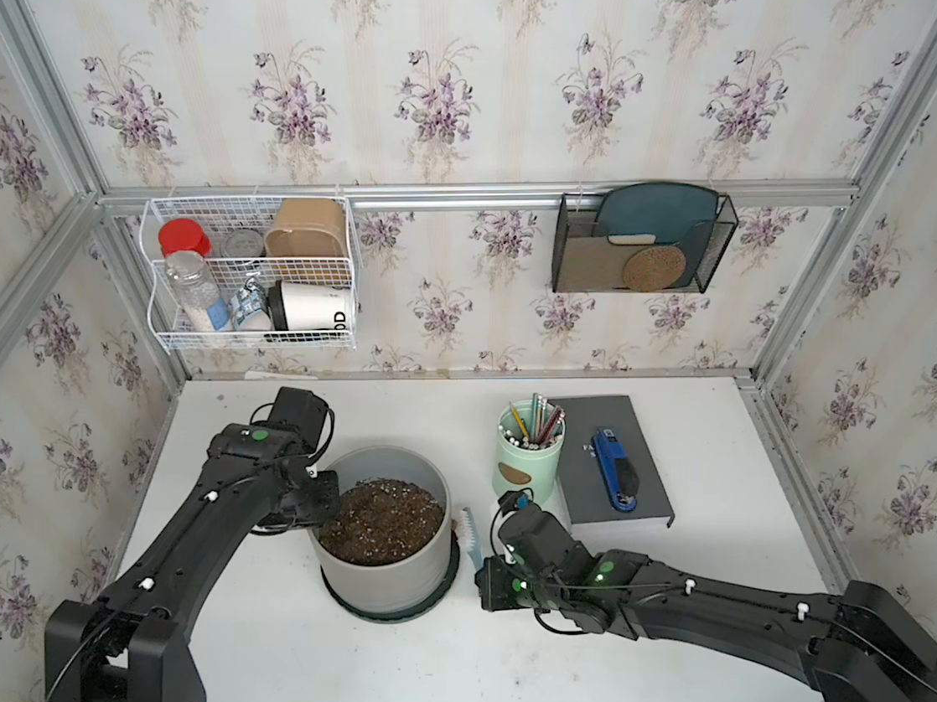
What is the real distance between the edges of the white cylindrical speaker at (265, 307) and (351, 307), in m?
0.129
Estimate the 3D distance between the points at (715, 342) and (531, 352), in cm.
36.9
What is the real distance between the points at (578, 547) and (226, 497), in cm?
36.6
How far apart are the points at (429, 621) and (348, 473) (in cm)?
25.0
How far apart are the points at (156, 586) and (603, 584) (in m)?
0.411
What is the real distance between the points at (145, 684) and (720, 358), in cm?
117.9
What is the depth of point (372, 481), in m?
0.947
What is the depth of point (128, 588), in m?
0.456
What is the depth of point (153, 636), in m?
0.423
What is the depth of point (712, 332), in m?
1.218
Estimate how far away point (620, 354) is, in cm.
124.7
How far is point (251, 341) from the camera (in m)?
0.983
